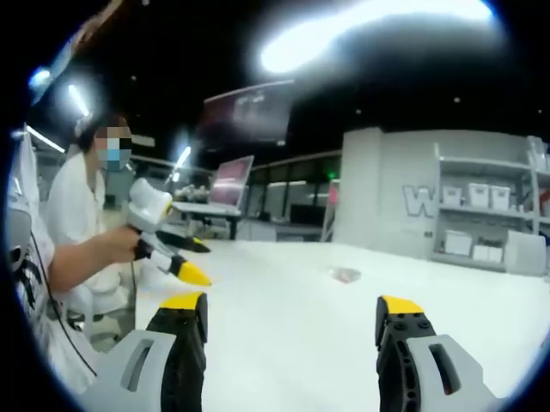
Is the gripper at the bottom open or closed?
The gripper is open.
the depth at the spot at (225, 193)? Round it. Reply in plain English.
The picture puts the spot at (225, 193) at a depth of 0.8 m.
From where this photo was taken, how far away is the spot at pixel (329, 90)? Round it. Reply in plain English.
The range from the camera to the spot at pixel (329, 90) is 2.2 m.
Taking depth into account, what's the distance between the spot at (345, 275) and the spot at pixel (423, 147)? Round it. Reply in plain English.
A string stretched from the spot at (345, 275) to the spot at pixel (423, 147) would measure 2.7 m.
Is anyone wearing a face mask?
Yes, the person on the left is wearing one.
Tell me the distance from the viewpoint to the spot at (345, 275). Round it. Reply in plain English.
The spot at (345, 275) lies at roughly 0.5 m from the camera.
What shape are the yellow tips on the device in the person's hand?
Tapered and pointed
